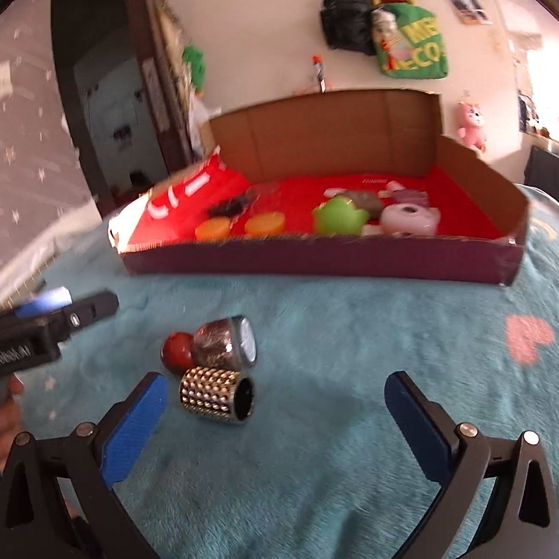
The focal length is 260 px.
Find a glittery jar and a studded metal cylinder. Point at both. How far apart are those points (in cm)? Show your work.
Glittery jar: pixel (225, 346), depth ≈ 13.1 cm
Studded metal cylinder: pixel (216, 396), depth ≈ 10.8 cm
Gap across the image ≈ 1.8 cm
Depth gap = 13.1 - 10.8 = 2.3 cm
Total distance = √(gap across the image² + depth gap²) = √(1.8² + 2.3²) = 2.9 cm
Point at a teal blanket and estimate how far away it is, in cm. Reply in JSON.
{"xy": [318, 473], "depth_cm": 9.2}
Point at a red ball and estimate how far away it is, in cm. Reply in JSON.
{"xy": [178, 351], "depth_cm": 13.6}
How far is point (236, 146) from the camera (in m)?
0.373
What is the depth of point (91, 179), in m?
1.655
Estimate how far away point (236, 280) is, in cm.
21.0
